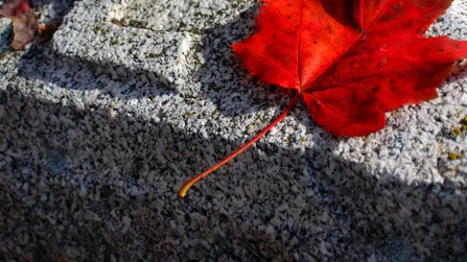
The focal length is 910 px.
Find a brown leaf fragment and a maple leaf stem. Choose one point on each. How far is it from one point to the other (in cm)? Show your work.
Brown leaf fragment: at (21, 19), depth: about 35.1 cm
Maple leaf stem: at (240, 148), depth: about 29.0 cm
Difference across the image: about 9.8 cm
Depth difference = 35.1 - 29.0 = 6.1 cm
Total distance = sqrt(difference across the image^2 + depth difference^2) = sqrt(9.8^2 + 6.1^2) = 11.5 cm
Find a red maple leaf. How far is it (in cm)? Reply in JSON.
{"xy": [354, 41], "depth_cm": 30.0}
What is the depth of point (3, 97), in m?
0.337
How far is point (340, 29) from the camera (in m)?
0.303
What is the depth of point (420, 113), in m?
0.288
